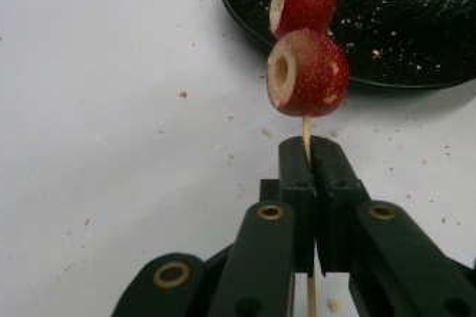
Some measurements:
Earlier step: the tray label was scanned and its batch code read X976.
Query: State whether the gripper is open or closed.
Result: Closed
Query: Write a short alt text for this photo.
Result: Robot gripper with skewered red food
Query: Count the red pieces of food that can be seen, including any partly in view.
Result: 2
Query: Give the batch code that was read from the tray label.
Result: X976
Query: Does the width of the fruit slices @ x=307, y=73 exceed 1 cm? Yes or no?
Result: yes
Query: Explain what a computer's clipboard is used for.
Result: It temporarily holds copied or cut data so that it can be pasted elsewhere.
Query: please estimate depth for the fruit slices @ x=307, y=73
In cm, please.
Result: 8.2
